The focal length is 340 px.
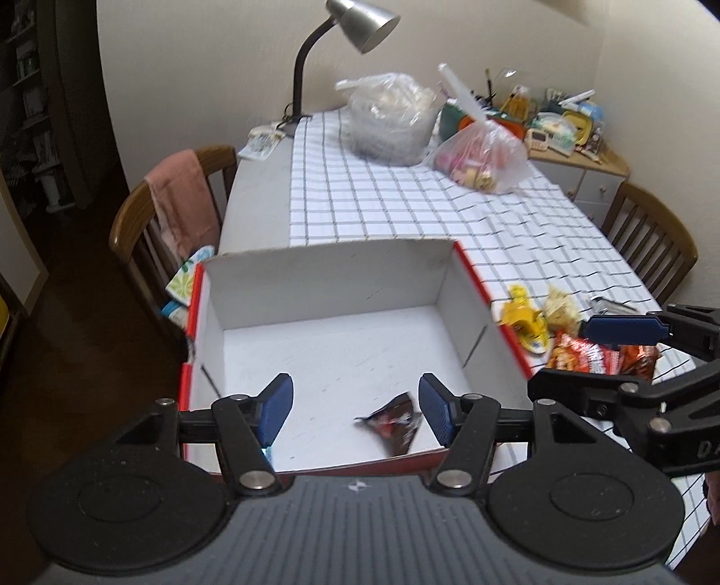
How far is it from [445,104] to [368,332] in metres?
0.649

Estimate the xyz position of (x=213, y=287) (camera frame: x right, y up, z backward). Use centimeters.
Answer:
(-15.2, 1.3, -33.5)

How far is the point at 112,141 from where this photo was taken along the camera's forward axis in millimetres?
2035

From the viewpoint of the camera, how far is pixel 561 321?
0.389m

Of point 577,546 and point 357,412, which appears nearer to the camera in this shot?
point 577,546

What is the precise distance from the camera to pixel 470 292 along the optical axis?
0.334 m

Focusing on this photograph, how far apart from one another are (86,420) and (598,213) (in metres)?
2.142

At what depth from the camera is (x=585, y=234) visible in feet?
1.983

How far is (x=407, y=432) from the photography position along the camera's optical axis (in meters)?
0.286

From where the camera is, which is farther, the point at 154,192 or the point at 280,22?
the point at 280,22

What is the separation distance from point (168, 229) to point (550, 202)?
90.0cm

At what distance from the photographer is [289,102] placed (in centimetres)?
89.9

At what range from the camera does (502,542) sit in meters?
0.039

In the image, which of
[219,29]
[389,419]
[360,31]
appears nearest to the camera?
[389,419]

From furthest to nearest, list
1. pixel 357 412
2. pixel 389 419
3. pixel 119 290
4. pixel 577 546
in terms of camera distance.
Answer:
1. pixel 119 290
2. pixel 357 412
3. pixel 389 419
4. pixel 577 546

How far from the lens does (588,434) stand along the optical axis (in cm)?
6.9

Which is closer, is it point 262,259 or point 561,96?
point 262,259

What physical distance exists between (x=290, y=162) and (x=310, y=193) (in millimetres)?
161

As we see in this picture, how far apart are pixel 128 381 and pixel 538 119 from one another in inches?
69.71

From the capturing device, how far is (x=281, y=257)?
13.11 inches

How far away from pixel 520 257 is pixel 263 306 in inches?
16.58

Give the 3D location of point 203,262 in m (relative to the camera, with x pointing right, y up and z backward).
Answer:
(-0.153, 0.038, -0.311)

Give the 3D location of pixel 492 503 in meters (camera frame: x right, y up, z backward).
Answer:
(0.024, -0.036, -0.048)
